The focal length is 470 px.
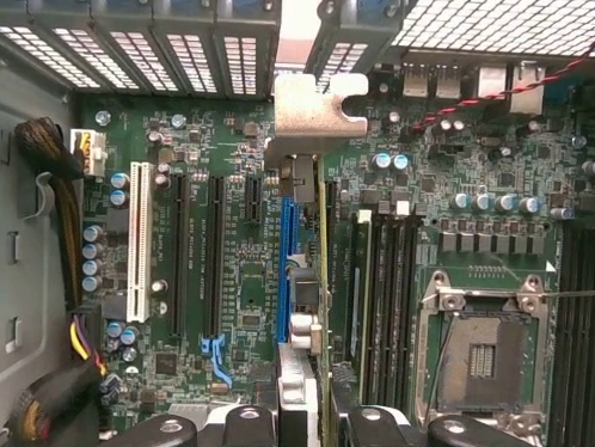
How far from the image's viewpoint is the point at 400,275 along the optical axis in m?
0.27

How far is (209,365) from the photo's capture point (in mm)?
263

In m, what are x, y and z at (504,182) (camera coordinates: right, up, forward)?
(0.119, 0.023, 0.275)

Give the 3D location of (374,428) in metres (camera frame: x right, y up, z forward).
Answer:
(0.017, -0.045, 0.103)

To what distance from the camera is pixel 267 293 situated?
0.27 metres

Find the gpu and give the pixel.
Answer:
[299,338]

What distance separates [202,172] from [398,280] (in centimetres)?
12.6

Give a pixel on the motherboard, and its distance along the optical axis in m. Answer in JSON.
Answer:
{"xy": [240, 289], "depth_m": 0.264}

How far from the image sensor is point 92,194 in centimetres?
25.6

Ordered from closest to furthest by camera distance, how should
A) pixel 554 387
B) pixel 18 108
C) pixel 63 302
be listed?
pixel 18 108, pixel 63 302, pixel 554 387

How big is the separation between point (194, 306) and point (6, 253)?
0.10m

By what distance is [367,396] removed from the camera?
0.879 feet

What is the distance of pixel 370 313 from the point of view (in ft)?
0.88

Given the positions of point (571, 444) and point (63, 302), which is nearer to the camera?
point (63, 302)

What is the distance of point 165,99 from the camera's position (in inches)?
10.18

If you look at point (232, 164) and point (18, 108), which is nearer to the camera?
point (18, 108)

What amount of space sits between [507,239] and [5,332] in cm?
25.9

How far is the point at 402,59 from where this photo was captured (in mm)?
242

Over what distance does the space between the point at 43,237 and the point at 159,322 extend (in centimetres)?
7.6
